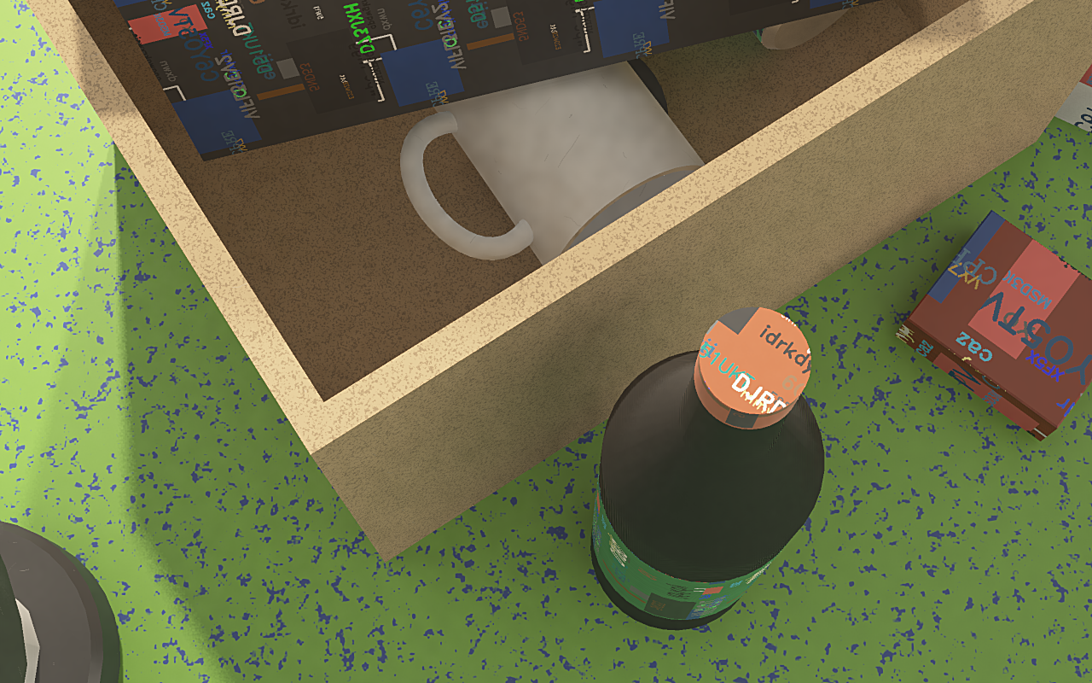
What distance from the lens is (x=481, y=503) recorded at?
0.702 metres

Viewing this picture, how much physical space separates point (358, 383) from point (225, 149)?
18.3 cm

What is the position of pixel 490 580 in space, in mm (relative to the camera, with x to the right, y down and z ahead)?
(-25, 109, 691)

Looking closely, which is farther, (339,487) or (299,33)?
(299,33)

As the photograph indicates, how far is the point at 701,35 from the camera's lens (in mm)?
621

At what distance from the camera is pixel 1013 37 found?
1.827 feet

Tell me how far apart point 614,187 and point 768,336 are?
22.2cm

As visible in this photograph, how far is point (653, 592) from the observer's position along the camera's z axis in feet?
1.935

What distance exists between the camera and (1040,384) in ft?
2.261

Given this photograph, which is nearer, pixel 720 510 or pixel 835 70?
pixel 720 510

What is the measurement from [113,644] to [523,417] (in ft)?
0.712

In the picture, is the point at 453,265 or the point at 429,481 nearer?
the point at 429,481

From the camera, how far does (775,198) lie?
0.553 metres

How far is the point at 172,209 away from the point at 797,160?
21.4cm

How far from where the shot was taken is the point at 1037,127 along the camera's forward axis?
72.6cm

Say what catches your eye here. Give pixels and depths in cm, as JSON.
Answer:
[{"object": "box", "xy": [1009, 326], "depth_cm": 69.7}]

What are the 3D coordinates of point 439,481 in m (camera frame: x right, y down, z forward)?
(-0.043, 0.057, 0.620)

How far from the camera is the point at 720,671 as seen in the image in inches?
26.71
